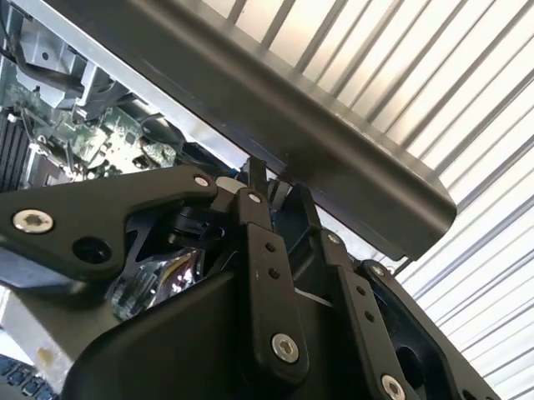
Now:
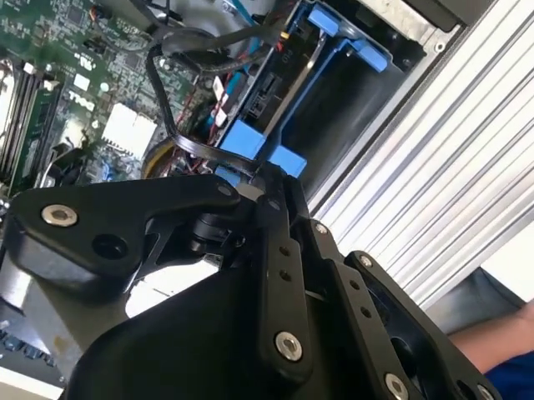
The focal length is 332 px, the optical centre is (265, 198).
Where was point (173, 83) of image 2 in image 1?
hidden
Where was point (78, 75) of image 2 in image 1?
hidden
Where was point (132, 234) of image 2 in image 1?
on the gripper
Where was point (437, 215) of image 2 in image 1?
[462, 346]
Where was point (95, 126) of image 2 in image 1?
hidden
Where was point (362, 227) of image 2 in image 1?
hidden
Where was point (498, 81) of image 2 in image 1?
[532, 226]
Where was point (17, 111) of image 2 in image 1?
hidden
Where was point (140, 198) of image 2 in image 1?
on the gripper
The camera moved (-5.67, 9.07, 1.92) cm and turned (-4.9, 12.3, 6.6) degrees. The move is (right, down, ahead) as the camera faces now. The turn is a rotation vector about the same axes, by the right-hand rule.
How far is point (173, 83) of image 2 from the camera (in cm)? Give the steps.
Match in image 1: hidden, so can't triangulate
Depth by eye ≈ 31.8 cm
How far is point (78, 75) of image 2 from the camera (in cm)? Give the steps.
Match in image 1: hidden, so can't triangulate
Depth by eye ≈ 31.8 cm
